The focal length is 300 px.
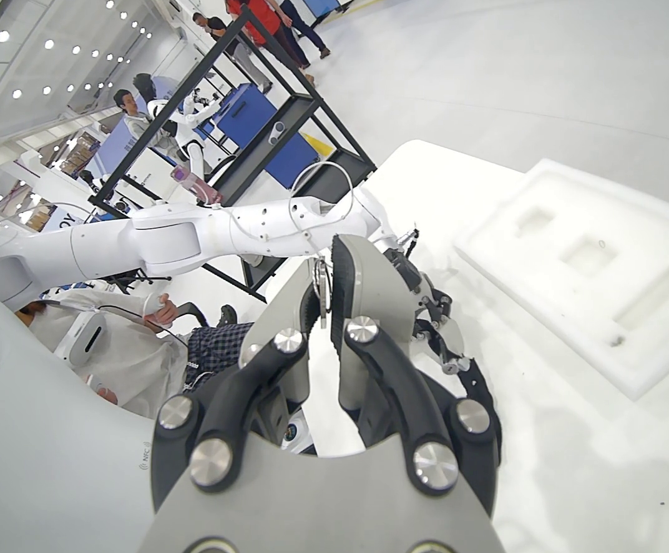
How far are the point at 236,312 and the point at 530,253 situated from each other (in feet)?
6.283

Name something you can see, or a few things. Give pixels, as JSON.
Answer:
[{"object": "small thin metal key", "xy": [319, 282]}]

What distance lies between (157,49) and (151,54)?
146 millimetres

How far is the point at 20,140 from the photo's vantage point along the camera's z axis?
4.041 metres

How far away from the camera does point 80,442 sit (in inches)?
13.15

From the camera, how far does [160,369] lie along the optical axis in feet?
2.905

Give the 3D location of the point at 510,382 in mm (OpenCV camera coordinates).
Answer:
(230, 139, 390)

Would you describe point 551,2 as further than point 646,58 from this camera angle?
Yes

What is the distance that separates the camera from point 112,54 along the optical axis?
4717mm

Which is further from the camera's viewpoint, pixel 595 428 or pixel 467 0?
pixel 467 0

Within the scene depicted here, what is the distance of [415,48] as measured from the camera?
7.564ft

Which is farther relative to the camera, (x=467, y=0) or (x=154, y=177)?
(x=154, y=177)

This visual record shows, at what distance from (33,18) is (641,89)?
6008 millimetres

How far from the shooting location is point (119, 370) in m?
0.799

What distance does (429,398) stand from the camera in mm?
70

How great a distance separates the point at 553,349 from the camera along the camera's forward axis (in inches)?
14.77

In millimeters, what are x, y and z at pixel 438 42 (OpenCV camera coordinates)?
(805, -1817, 2120)

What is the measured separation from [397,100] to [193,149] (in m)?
2.019
